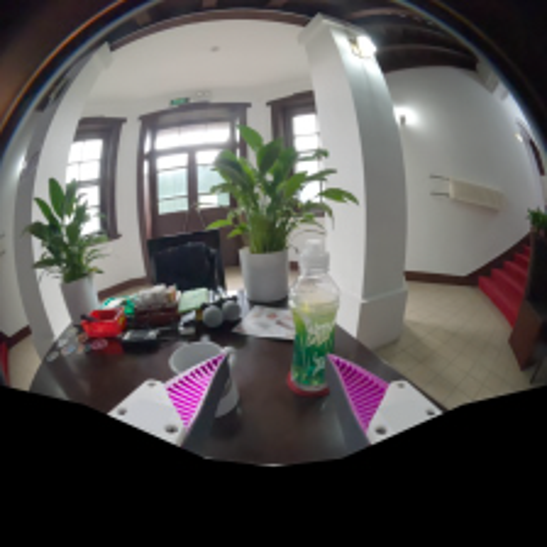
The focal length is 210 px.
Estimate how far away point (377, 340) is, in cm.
134.1
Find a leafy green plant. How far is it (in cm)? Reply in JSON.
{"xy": [269, 208], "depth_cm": 61.6}
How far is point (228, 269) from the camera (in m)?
3.656
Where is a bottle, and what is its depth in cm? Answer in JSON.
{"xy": [313, 301], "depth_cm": 24.6}
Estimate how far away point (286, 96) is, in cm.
273.8
